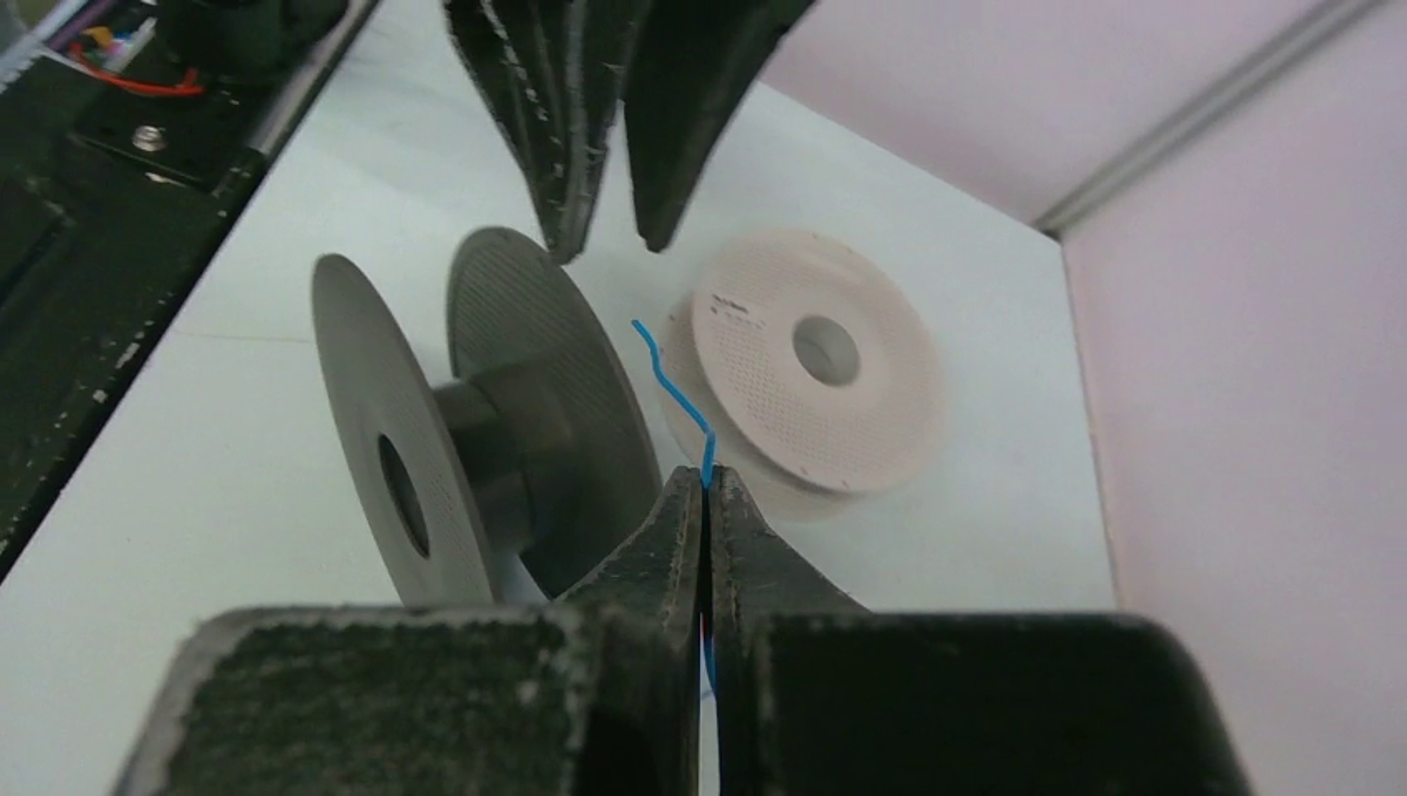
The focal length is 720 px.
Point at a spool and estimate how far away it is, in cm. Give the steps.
Pixel: (798, 340)
Opposite edges: (731, 244), (883, 490)
Span in the image = sqrt((883 - 731)**2 + (490 - 244)**2) = 289 px
Physical span ~ 19.0 cm
Distance = focal length * physical span / span in the image = 720 * 19.0 / 289 = 47.3 cm
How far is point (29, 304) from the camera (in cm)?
34.6
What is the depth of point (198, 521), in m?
0.341
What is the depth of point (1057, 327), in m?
0.737
